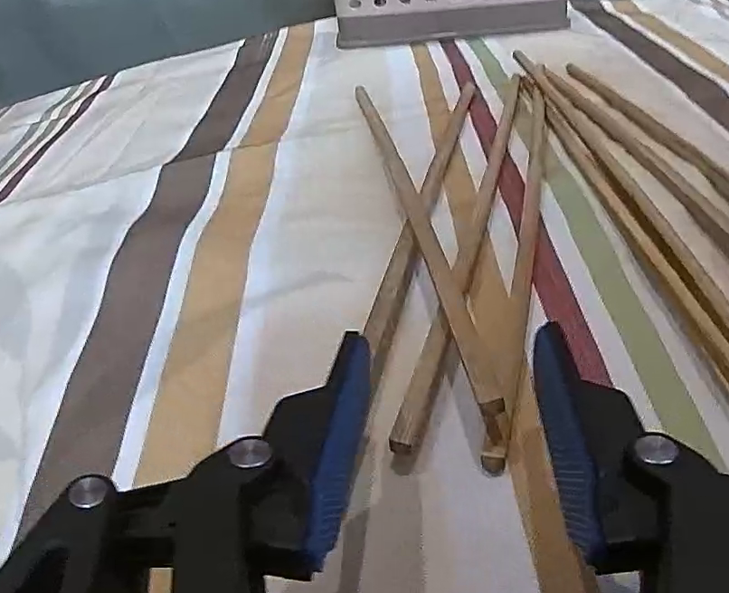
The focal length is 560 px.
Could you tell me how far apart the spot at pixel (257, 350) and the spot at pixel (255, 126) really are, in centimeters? 17.5 cm or so.
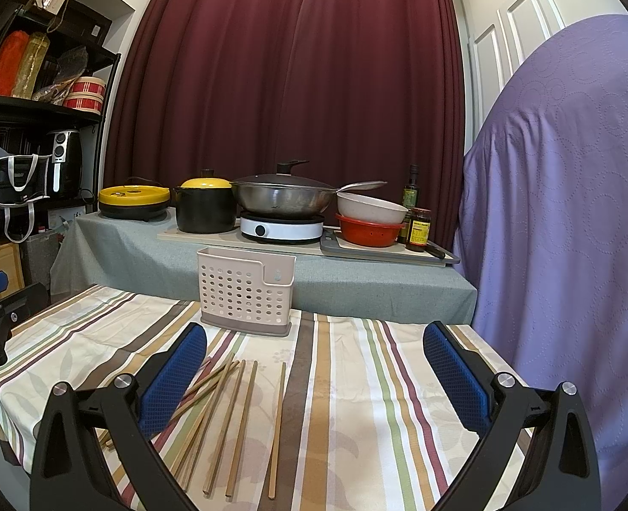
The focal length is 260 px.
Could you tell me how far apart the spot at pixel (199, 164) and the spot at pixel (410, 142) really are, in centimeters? 98.3 cm or so.
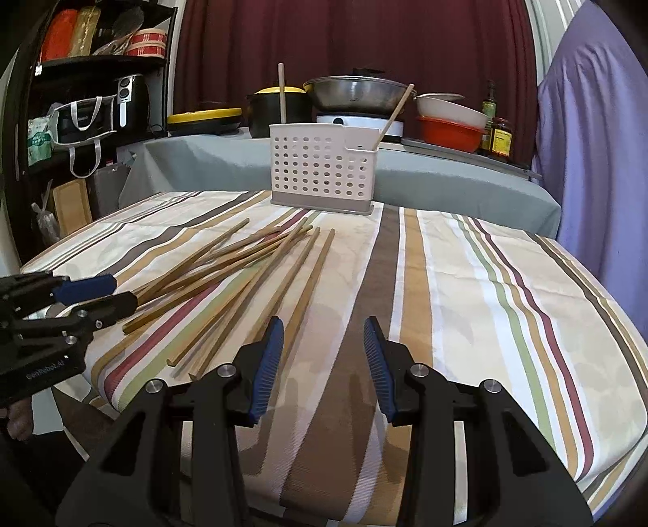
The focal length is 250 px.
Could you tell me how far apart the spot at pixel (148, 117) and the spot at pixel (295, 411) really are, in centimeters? 131.8 cm or so.
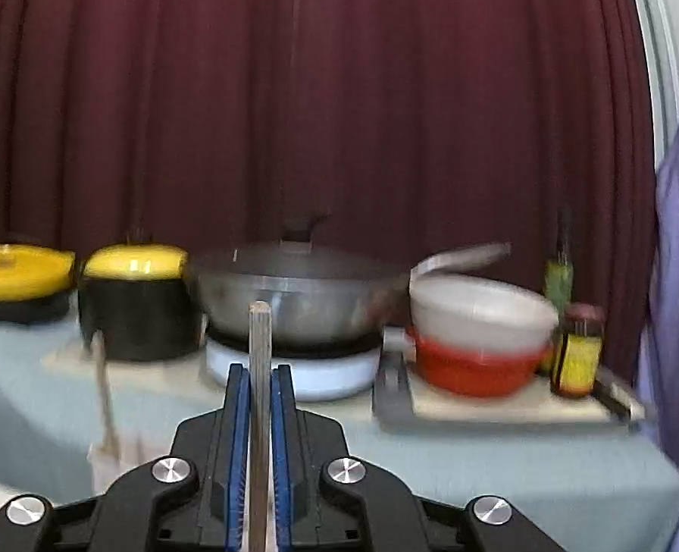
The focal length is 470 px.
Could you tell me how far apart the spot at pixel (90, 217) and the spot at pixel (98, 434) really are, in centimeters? 69.7 cm or so.
